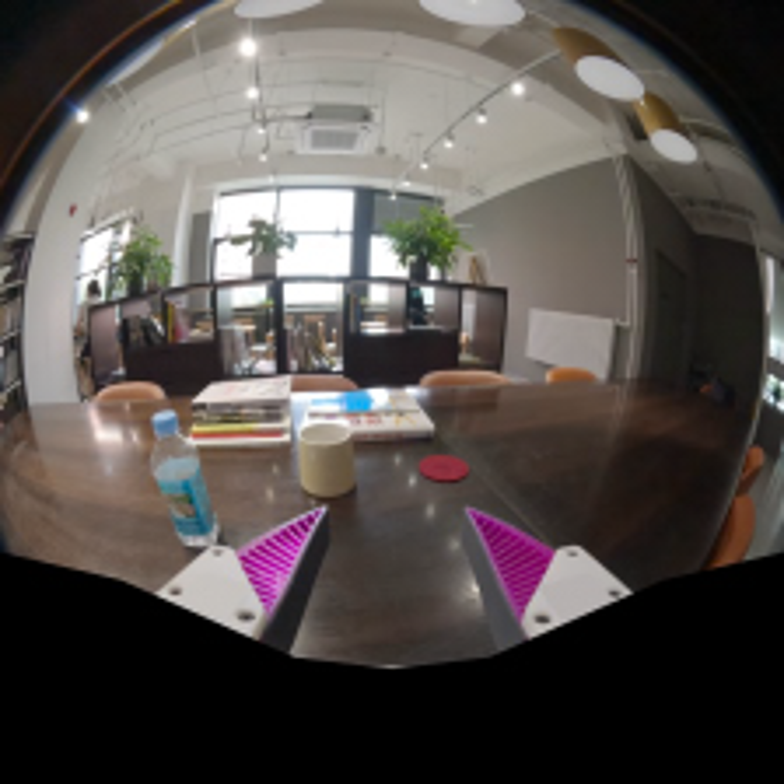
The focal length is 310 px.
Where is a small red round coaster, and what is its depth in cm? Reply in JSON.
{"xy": [442, 467], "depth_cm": 52.5}
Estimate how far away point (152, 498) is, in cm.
35.3
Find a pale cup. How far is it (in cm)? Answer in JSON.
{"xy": [323, 453], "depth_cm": 41.6}
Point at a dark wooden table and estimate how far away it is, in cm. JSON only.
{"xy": [596, 474], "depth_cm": 48.0}
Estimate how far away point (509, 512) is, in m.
0.399
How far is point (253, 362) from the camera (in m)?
1.805
